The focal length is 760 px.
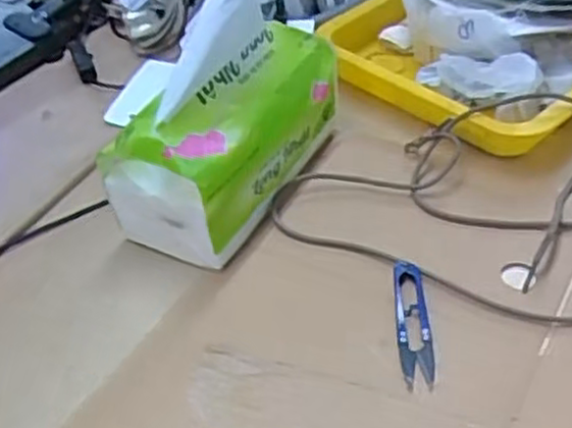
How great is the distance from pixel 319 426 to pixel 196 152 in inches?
7.80

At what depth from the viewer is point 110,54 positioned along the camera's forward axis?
0.803 metres

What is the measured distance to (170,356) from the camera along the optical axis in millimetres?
506

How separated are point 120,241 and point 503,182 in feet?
1.008

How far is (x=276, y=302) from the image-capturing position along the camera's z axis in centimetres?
53.6

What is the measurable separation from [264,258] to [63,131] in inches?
9.99

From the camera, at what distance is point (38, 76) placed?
30.65 inches

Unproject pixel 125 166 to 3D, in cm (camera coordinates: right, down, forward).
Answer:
(-11.2, -3.3, 53.6)

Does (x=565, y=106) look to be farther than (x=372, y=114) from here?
No

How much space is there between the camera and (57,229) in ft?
1.973

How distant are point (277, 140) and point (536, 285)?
21.8 centimetres

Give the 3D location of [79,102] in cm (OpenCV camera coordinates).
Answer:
(-19.9, -10.7, 74.0)

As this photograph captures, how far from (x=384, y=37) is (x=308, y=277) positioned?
318 mm

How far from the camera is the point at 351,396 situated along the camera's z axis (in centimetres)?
46.4

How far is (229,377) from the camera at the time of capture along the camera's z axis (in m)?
0.484

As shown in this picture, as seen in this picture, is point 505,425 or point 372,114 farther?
point 372,114

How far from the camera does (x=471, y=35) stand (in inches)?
25.63

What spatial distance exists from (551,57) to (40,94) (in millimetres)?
492

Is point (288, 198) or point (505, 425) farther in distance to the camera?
point (288, 198)

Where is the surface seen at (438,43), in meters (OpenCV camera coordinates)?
(0.137, -0.153, 0.683)

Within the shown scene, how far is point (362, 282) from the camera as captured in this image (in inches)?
21.30

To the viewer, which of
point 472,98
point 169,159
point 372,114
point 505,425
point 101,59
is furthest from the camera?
point 101,59

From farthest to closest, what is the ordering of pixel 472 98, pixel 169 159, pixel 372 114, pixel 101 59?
pixel 101 59 → pixel 372 114 → pixel 472 98 → pixel 169 159
